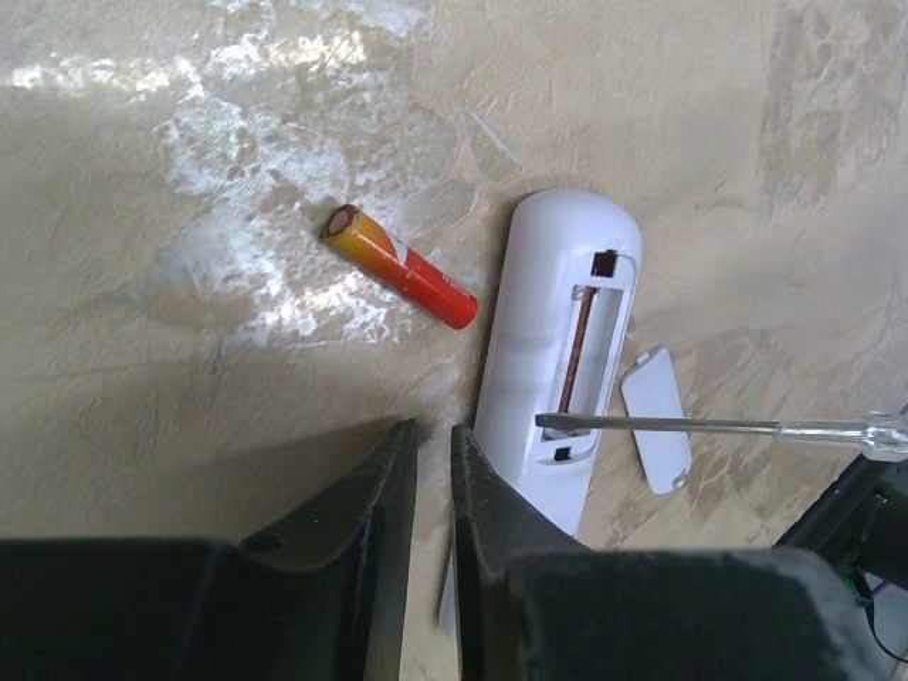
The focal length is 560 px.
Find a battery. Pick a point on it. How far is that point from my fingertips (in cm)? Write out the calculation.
Where the fingertips would meet: pixel (432, 436), depth: about 14.8 cm
Battery: pixel (355, 234), depth: about 11.9 cm
Forward = object depth - fingertip depth = 11.9 - 14.8 = -2.9 cm
Right of the fingertips: about -1.5 cm
Down from the fingertips: about -4.8 cm
Distance = sqrt(forward^2 + right^2 + down^2) = sqrt((-2.9)^2 + (-1.5)^2 + (-4.8)^2) = 5.8 cm
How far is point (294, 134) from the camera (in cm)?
11.5
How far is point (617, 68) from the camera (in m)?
0.164
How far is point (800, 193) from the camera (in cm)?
24.9
